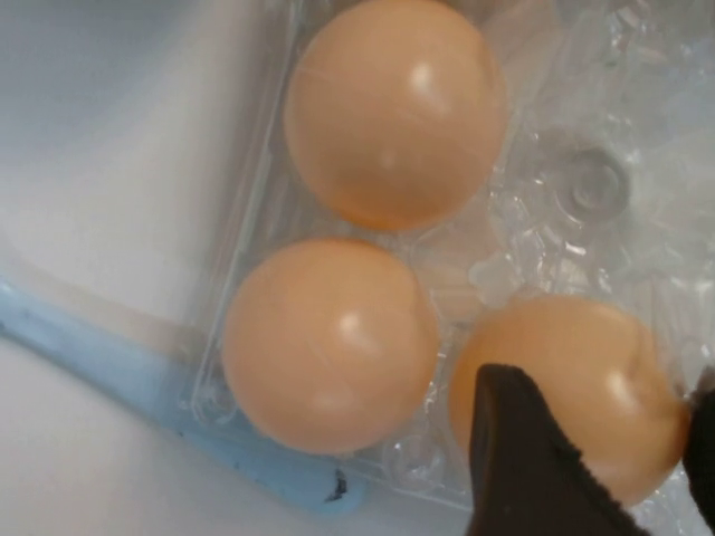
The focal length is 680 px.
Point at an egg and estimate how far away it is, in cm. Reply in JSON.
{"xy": [396, 111], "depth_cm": 12.2}
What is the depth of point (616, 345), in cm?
12.6
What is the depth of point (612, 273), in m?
0.171
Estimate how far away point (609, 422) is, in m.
0.119
